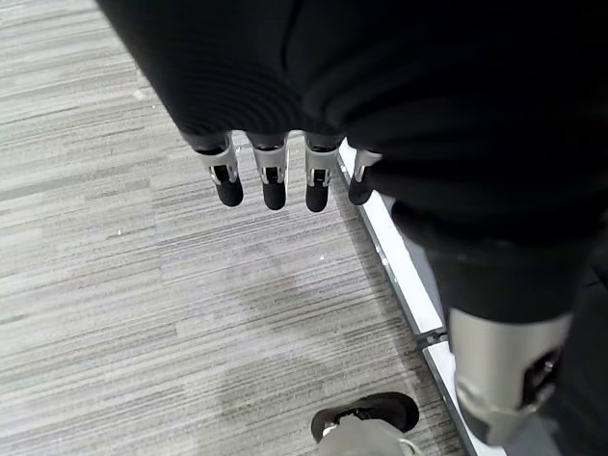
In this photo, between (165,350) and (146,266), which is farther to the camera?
(146,266)

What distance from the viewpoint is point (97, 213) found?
730 mm

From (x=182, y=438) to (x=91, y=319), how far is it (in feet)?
0.98

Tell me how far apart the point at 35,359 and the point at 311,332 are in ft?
1.74

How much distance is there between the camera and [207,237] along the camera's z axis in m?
0.70

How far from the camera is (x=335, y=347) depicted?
0.58m

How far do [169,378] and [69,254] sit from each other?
0.37m

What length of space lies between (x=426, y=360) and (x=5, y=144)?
1.15 metres

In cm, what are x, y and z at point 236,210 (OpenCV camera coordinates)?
(-16.3, -4.1, 73.6)

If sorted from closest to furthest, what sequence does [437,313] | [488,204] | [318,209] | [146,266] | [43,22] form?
[488,204]
[318,209]
[437,313]
[146,266]
[43,22]

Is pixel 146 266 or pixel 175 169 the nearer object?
pixel 146 266

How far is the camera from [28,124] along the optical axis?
0.87 meters

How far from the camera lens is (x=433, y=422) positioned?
51.9cm

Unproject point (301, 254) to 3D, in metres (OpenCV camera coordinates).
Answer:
(-0.006, 0.062, 0.679)

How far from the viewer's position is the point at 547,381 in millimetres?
50

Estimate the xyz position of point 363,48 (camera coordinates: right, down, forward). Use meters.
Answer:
(0.009, -0.028, 0.048)

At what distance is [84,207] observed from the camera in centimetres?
73.8

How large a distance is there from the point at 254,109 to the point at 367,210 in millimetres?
508

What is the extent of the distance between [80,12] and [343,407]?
1.55 metres

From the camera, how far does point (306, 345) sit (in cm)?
58.3

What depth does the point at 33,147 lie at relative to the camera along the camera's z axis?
82.9 cm

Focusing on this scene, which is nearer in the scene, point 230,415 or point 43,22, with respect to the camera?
point 230,415

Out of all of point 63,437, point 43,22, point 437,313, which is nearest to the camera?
point 437,313
